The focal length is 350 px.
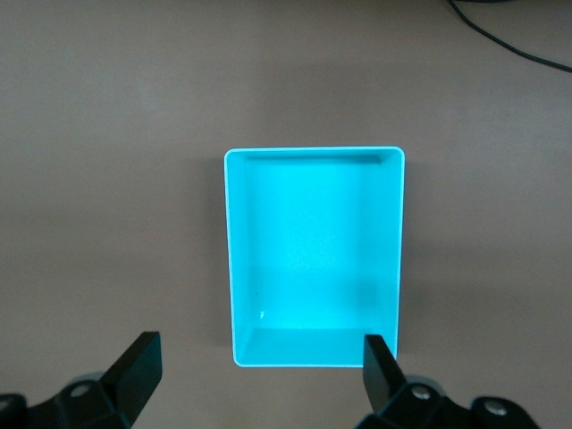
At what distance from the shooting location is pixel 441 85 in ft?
1.741

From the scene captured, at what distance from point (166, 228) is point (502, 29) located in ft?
2.011

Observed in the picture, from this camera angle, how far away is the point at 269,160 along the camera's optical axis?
21.96 inches

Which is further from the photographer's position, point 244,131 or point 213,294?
point 213,294

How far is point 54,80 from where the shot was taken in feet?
1.827

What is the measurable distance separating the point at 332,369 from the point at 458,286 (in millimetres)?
261

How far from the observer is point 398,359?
603 mm

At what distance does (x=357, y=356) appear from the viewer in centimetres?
51.8

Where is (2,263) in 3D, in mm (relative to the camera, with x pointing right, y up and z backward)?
(-510, -84, -610)

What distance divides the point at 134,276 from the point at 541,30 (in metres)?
0.757

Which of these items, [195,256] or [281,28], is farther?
[195,256]

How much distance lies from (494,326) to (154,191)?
0.621 metres

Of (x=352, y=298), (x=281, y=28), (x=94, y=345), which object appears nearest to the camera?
(x=281, y=28)

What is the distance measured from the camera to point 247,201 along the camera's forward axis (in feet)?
1.866

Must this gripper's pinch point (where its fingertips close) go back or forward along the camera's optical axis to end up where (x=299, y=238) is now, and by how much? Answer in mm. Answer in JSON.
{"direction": "forward", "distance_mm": 412}

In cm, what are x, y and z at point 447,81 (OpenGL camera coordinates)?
(24.5, 20.7, -52.9)

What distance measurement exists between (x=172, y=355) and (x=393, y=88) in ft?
1.946

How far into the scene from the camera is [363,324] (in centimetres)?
59.4

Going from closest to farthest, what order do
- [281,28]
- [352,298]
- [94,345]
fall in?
[281,28]
[352,298]
[94,345]

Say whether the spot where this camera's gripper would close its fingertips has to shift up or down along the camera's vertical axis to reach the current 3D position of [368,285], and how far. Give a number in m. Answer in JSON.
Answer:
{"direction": "down", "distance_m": 0.058}

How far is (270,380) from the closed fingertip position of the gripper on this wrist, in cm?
51.6

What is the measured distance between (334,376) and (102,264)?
0.456 metres

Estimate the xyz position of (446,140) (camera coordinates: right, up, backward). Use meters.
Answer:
(0.250, 0.119, -0.543)

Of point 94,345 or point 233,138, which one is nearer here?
point 233,138

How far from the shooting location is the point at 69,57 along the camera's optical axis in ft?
1.805

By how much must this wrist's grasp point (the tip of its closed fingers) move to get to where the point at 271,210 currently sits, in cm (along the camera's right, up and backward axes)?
(-1.7, 6.9, -40.7)

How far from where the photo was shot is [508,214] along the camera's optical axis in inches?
21.89
